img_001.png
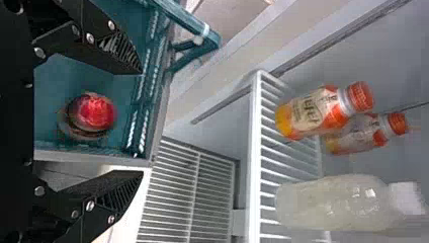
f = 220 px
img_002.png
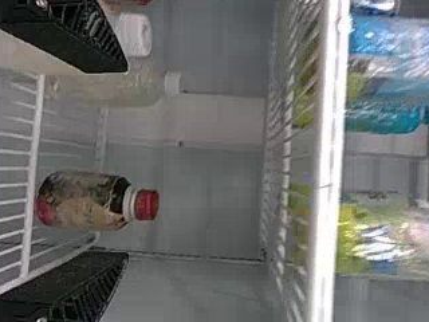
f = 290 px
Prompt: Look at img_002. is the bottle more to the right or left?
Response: left

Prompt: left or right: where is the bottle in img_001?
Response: right

